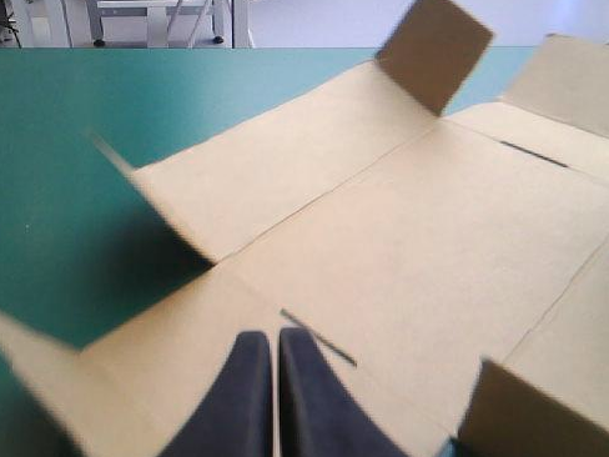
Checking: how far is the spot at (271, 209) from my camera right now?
About 46.6 cm.
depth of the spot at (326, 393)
About 9.2 cm.
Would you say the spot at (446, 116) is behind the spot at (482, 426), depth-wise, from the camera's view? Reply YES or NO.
YES.
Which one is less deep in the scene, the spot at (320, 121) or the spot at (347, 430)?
The spot at (347, 430).
